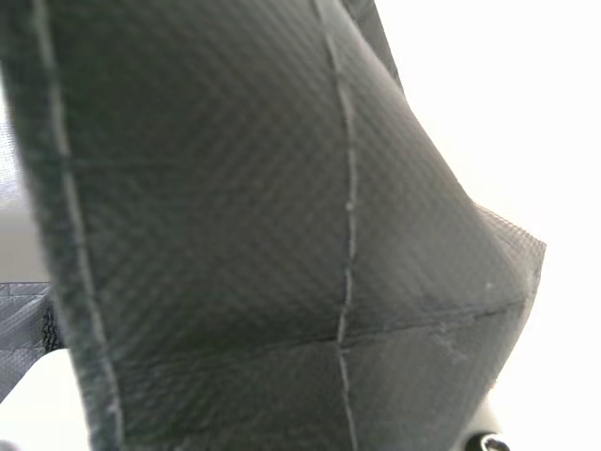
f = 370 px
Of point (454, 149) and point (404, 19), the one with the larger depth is point (454, 149).
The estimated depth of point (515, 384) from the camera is thirteen inches.
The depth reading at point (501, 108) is sixteen inches.
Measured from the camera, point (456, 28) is fourteen inches away.
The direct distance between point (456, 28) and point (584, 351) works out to thirteen inches.
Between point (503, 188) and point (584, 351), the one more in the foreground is point (584, 351).
